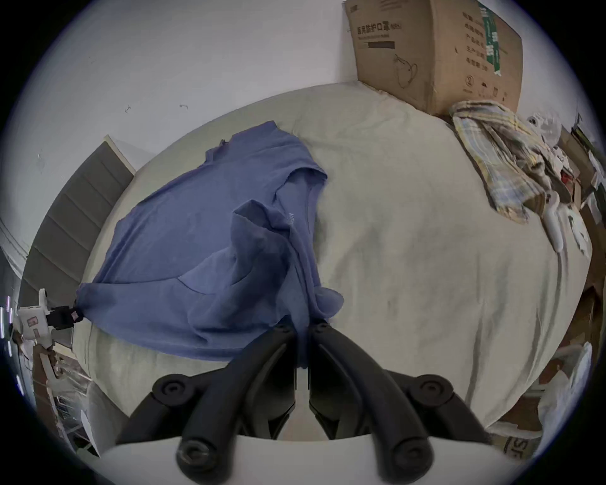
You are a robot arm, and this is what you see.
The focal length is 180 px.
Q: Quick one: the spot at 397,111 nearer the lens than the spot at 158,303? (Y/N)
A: N
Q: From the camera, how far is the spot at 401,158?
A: I'd estimate 24.4 centimeters.
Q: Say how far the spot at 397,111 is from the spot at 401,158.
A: About 25.3 centimeters apart.
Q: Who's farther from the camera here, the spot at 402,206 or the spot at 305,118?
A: I'd go with the spot at 305,118.
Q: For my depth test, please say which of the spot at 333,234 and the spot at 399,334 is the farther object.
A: The spot at 333,234 lies farther out.
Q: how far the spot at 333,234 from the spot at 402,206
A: Roughly 9.6 centimeters in a straight line.
